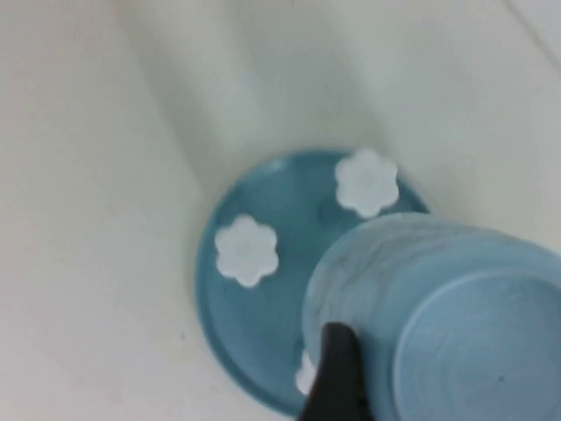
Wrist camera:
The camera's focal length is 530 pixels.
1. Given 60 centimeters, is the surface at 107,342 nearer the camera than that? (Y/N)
Y
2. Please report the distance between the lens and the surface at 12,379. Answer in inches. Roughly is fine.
15 inches
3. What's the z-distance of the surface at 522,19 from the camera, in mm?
421 millimeters
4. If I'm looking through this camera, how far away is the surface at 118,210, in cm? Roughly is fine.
40 centimeters
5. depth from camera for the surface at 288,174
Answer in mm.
405 millimeters
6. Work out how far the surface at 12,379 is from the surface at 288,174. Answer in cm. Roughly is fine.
25 centimeters
